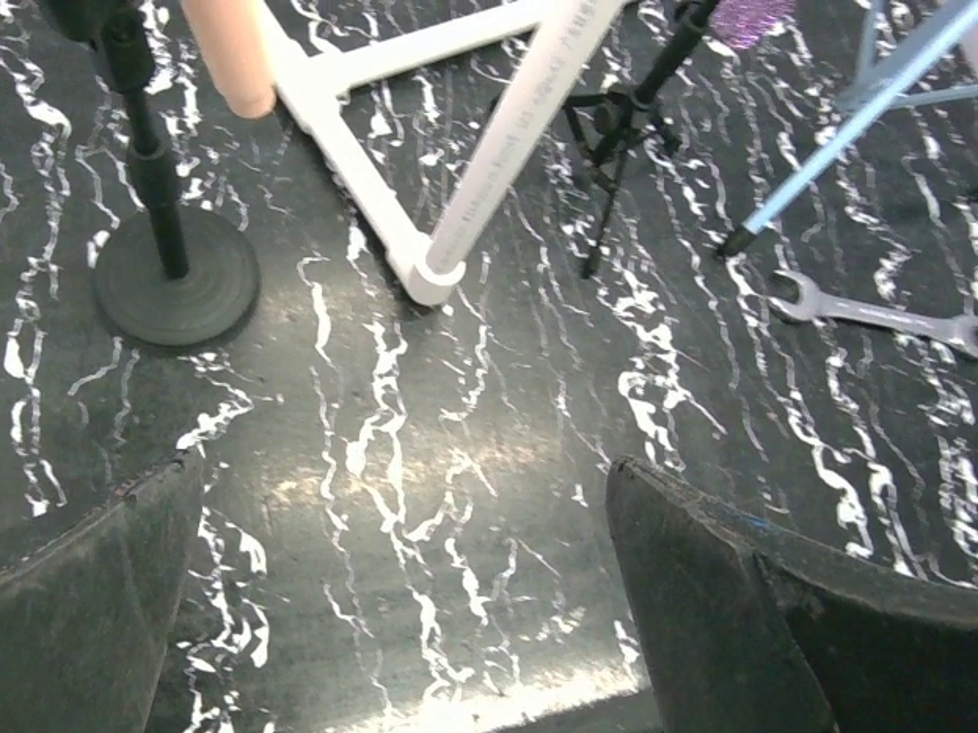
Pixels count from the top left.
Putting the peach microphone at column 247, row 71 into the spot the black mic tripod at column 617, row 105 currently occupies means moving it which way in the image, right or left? right
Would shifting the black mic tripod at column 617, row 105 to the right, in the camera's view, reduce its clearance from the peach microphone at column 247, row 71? no
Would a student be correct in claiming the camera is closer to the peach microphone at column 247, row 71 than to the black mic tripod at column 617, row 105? yes
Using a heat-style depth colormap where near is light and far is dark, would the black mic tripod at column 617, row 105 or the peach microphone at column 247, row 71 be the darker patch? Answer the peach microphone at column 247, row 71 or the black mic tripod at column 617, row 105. the black mic tripod
